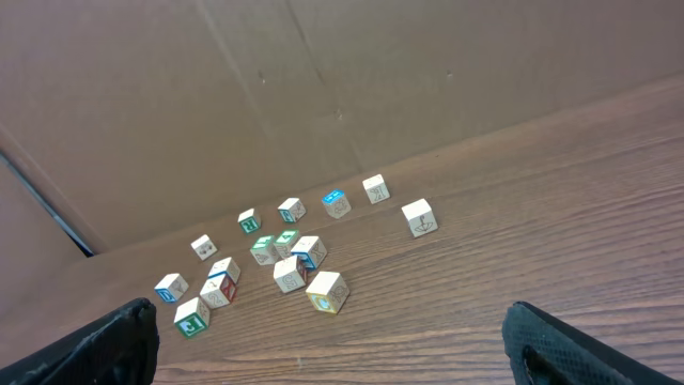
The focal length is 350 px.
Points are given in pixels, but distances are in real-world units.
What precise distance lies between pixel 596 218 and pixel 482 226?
0.341ft

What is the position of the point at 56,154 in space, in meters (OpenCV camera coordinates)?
(-0.677, -0.087, 0.821)

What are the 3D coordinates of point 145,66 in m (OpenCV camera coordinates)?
(-0.360, -0.231, 0.642)

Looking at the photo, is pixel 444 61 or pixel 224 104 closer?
pixel 444 61

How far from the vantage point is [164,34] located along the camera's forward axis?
602 mm

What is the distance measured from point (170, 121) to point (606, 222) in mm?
716

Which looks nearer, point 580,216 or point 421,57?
point 580,216

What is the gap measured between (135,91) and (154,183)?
0.708 ft

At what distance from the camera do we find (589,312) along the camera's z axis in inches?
9.98

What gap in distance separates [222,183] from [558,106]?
2.093 feet

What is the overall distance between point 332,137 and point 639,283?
1.558 ft

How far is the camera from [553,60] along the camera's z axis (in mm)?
503

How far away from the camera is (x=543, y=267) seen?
304mm

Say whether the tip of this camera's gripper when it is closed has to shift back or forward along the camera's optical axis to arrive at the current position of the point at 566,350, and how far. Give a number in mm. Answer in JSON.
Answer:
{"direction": "back", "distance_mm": 24}

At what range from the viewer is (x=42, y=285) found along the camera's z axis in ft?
2.97

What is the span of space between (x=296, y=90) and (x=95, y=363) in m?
0.57

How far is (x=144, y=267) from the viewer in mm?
703

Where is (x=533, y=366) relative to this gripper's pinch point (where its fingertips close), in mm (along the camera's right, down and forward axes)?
(47, 7, -12)

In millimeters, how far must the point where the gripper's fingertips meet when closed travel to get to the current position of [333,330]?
269

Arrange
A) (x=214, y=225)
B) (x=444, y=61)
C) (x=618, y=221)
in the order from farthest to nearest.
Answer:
1. (x=214, y=225)
2. (x=444, y=61)
3. (x=618, y=221)

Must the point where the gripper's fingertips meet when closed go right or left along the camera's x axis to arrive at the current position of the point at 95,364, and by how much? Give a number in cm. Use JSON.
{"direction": "left", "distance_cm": 5.0}

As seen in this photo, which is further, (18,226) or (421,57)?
(18,226)

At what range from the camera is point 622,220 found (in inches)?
12.23

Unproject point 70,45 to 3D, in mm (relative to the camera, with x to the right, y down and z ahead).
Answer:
(-514, -278, 656)

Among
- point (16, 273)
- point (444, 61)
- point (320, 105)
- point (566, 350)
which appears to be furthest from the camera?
point (16, 273)

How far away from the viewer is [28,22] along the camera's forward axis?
65.2cm

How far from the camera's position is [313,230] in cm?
53.9
